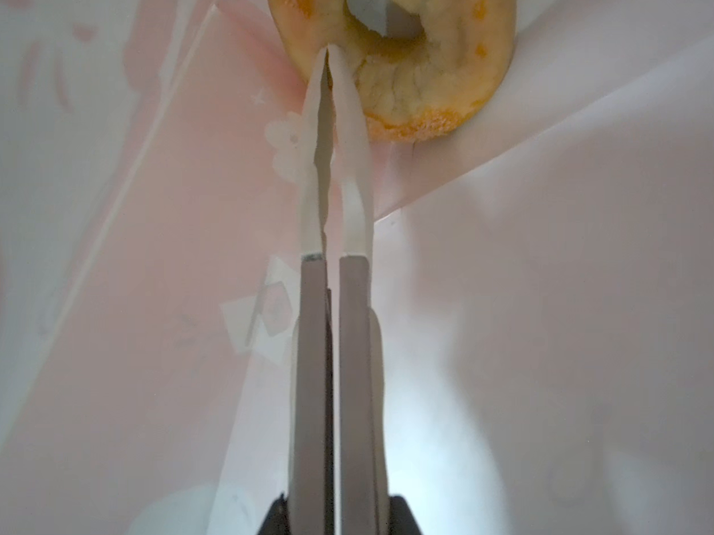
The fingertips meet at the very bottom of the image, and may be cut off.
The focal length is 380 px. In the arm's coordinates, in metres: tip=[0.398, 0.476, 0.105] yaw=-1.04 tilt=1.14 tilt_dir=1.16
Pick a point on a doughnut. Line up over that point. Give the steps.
Doughnut: at (430, 77)
Where the gripper would land: (504, 495)
Error right in the image ≈ 0.020 m (as if seen from straight overhead; perspective puts the point's pixel left of the landing spot)
Error up in the image ≈ 0.140 m
Image right, in the arm's axes = (cos(yaw), sin(yaw)) = (cos(-1.04), sin(-1.04)) = (0.506, -0.862)
Image up, in the arm's axes = (-sin(yaw), cos(yaw)) = (0.862, 0.506)
Move = error right × image right + error up × image up = 0.020 × (0.506, -0.862) + 0.140 × (0.862, 0.506) = (0.131, 0.054) m
Goal = tip + move = (0.398, 0.476) + (0.131, 0.054) = (0.529, 0.530) m
Length of the move = √(0.131² + 0.054²) = 0.142 m
Lined up to begin with (within 0.02 m)? 0.142 ≥ 0.02, so no
